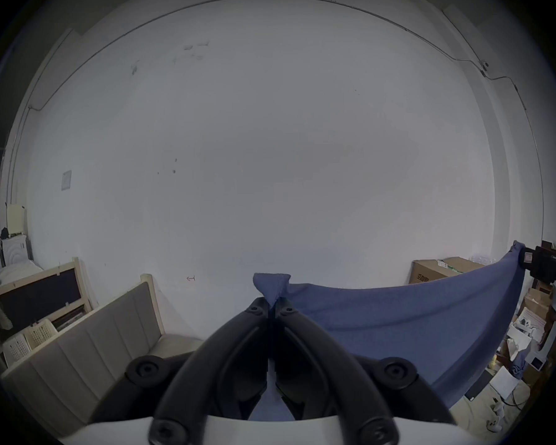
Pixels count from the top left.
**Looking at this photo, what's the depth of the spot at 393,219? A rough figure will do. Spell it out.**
Eighty-two centimetres.

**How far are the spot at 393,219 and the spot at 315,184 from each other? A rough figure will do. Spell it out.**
Forty-eight centimetres.

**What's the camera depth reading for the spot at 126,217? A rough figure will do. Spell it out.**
Seventy-eight centimetres.

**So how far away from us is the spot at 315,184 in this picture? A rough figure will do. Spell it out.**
Eighty centimetres.

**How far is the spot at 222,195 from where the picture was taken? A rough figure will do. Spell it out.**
Seventy-nine centimetres.

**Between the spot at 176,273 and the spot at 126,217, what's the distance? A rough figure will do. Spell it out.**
Forty-five centimetres.

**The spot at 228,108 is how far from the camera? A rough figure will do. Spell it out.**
Seventy-five centimetres.

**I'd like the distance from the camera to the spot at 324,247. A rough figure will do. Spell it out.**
Eighty-two centimetres.

